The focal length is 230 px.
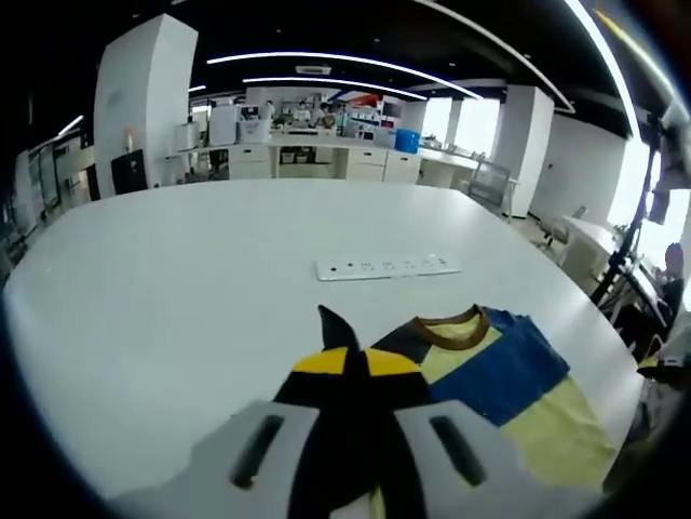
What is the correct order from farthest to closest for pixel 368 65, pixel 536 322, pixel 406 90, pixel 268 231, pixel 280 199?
pixel 406 90 → pixel 368 65 → pixel 280 199 → pixel 268 231 → pixel 536 322

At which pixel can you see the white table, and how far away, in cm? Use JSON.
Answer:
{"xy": [162, 281], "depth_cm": 30.7}

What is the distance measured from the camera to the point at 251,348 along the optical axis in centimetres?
24.9

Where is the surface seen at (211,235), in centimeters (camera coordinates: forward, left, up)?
(45.2, 32.6, 5.1)

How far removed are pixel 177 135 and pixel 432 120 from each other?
6414 millimetres

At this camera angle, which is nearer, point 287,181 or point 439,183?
point 287,181

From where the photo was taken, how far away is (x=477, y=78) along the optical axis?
11.130 feet

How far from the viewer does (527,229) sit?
3.114 metres

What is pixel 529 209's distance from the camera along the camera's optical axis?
378.2cm

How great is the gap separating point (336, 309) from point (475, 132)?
593.3 centimetres

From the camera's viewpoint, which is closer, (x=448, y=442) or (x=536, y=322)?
(x=448, y=442)

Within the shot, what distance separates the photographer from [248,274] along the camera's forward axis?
0.364m

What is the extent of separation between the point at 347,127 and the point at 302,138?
291.6 centimetres

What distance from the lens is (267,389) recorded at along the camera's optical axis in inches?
8.23

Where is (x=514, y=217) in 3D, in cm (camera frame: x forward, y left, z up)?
(353.0, -302.9, 74.5)

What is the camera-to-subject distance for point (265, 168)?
6.077 feet

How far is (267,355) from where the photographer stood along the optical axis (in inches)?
9.71

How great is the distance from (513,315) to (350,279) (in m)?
0.309
